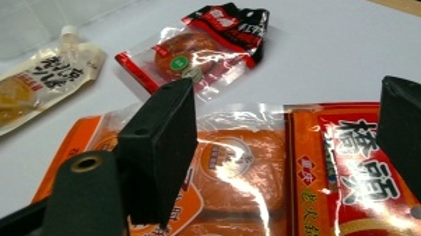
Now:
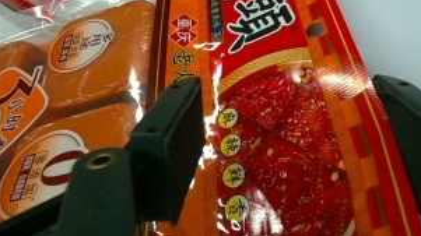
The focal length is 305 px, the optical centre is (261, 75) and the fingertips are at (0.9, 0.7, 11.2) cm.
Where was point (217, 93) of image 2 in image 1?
out of view
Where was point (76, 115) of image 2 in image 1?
[226, 223]
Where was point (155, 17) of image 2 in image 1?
[286, 152]
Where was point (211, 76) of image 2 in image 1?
[331, 219]
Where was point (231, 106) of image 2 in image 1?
out of view
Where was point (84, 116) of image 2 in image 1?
[234, 226]
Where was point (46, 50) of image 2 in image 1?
[197, 153]
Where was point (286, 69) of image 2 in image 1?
out of view
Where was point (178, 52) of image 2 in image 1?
[304, 189]
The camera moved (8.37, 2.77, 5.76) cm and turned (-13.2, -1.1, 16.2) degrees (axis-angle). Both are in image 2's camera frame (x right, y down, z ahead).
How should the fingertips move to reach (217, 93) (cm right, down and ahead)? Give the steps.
Match in image 1: out of view, so can't triangulate
Depth ~ 13.0 cm
Right of the camera = (x - centre x) * depth / focal length = (217 - 261) * 13.0 / 305 = -1.9 cm
Down from the camera = (y - centre y) * depth / focal length = (93 - 75) * 13.0 / 305 = 0.8 cm
Offset = (right, down, depth) - fingertips = (-1.9, 0.8, 13.0) - (0.9, 0.7, 11.2) = (-2.8, 0.1, 1.8) cm
Between the fingers? no
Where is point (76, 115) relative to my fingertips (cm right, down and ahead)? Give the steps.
Match in image 1: (226, 223)
Lens distortion: small
With the camera's turn undone = (226, 223) rotated by (13.2, 1.1, -16.2) degrees = (264, 147)
Shift in x = 264 - 76 = 188 px
Pixels from centre = 264 - 261 = 3 px
Depth = (focal length * move right - pixels from centre * move ahead) / shift = (305 * 8.37 - 3 * 5.76) / 188 = (2552.85 - 17.28) / 188 = 2535.57 / 188 = 13.5 cm
Right of the camera = (x - centre x) * depth / focal length = (76 - 261) * 13.5 / 305 = -8.2 cm
Down from the camera = (y - centre y) * depth / focal length = (115 - 75) * 13.5 / 305 = 1.8 cm
Offset = (right, down, depth) - fingertips = (-8.2, 1.8, 13.5) - (0.9, 0.7, 11.2) = (-9.1, 1.1, 2.3) cm
Between the fingers? no
